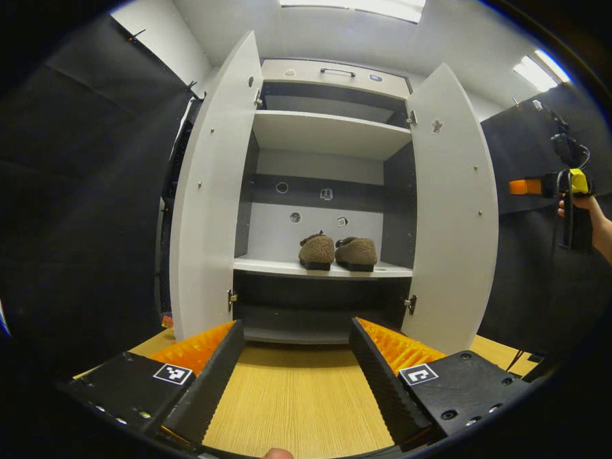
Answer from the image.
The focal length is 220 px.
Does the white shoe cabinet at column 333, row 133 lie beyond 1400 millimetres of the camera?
No.
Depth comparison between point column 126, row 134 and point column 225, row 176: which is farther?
Point column 126, row 134.
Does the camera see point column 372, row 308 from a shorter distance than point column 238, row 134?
No.
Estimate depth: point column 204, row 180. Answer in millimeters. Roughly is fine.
278 millimetres.
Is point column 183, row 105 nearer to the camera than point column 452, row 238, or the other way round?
Point column 452, row 238.
